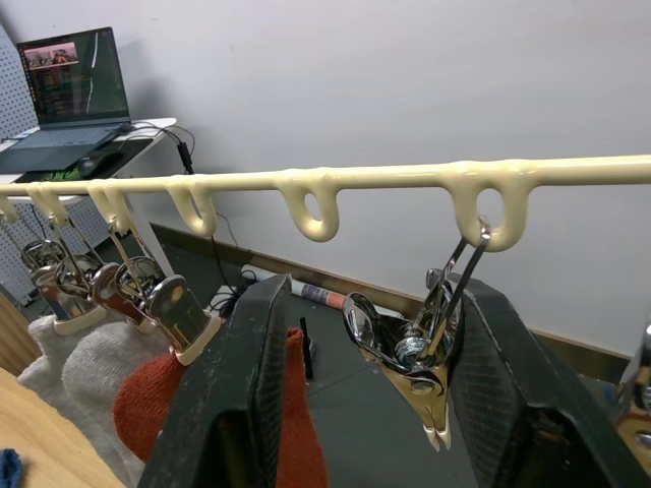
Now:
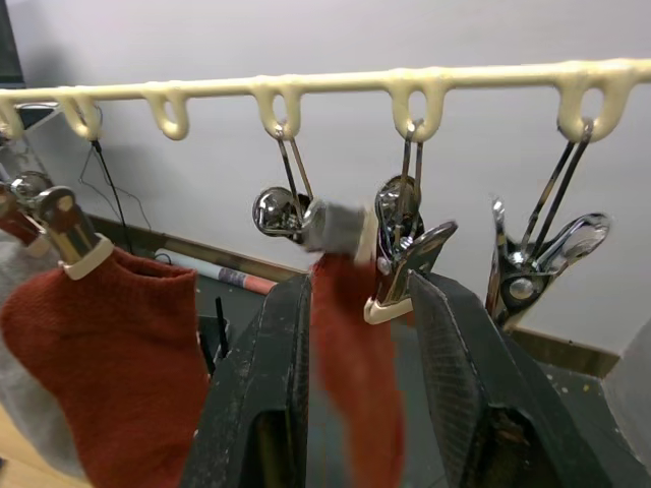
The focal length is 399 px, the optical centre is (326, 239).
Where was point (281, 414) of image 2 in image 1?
on the gripper
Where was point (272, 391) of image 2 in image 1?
on the gripper
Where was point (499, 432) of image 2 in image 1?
on the gripper
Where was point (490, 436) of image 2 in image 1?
on the gripper
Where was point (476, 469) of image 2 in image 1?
on the gripper
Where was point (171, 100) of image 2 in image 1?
moved
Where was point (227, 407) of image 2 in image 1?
on the gripper
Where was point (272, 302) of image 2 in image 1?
on the gripper
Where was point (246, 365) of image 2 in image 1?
on the gripper
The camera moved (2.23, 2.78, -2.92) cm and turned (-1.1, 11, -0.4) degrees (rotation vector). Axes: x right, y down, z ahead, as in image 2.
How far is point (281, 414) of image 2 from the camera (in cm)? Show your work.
In image 1: it moves with the camera, so can't triangulate
Depth ≈ 6.1 cm
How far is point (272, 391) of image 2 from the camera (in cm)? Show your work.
In image 1: it moves with the camera, so can't triangulate
Depth ≈ 6.3 cm
